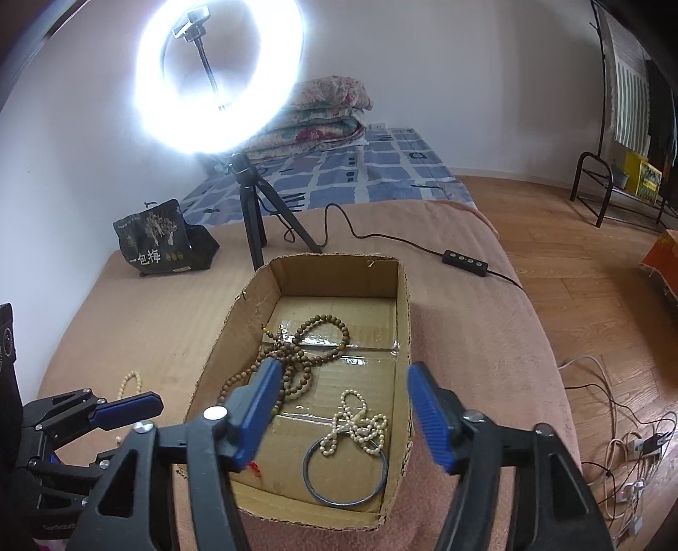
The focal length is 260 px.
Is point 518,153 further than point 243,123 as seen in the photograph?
Yes

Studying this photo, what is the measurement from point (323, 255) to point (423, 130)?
56.00 inches

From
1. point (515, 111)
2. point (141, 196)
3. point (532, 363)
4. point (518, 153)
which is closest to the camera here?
point (532, 363)

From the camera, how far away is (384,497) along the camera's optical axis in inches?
6.20

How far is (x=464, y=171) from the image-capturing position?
1.396 meters

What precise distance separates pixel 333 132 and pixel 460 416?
109.5cm

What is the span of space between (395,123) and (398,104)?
0.125 meters

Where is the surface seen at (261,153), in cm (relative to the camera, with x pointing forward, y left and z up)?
(96.7, 34.5, 61.0)

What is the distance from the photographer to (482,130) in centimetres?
117.9

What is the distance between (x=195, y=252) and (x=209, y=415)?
1.366ft

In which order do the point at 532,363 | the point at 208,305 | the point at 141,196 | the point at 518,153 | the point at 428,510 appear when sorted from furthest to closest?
the point at 518,153
the point at 141,196
the point at 208,305
the point at 532,363
the point at 428,510

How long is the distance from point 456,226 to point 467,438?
427 mm

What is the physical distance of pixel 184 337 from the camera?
12.86 inches

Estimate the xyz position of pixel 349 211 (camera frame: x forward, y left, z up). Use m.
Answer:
(0.501, -0.016, 0.165)

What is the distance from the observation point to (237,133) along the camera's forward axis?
25.4 centimetres

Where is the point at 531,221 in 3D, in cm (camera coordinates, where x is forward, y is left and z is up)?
(98.7, -92.7, 36.0)

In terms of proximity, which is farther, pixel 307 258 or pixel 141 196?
pixel 141 196

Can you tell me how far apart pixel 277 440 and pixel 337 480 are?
68 mm

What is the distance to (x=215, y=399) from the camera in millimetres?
210

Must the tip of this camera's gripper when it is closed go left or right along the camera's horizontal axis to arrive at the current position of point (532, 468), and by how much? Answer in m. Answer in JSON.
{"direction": "right", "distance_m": 0.057}

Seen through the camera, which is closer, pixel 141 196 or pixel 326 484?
pixel 326 484

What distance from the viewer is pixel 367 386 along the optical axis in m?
0.242

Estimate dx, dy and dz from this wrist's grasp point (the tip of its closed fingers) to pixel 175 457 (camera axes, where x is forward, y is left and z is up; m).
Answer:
(-0.069, 0.055, -0.017)

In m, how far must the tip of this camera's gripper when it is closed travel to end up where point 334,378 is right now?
0.133

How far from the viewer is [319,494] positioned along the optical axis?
0.170 metres

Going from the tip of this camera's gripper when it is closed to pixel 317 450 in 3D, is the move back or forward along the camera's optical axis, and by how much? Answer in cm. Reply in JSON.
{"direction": "forward", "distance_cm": 7.1}

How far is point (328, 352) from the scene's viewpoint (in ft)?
0.896
